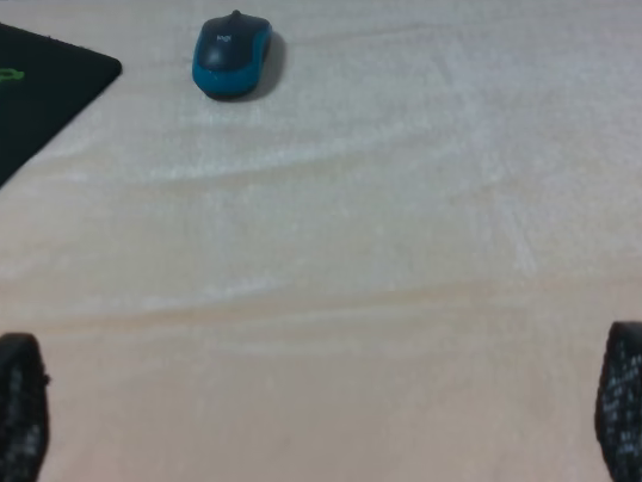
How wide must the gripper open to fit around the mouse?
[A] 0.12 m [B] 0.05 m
[B] 0.05 m
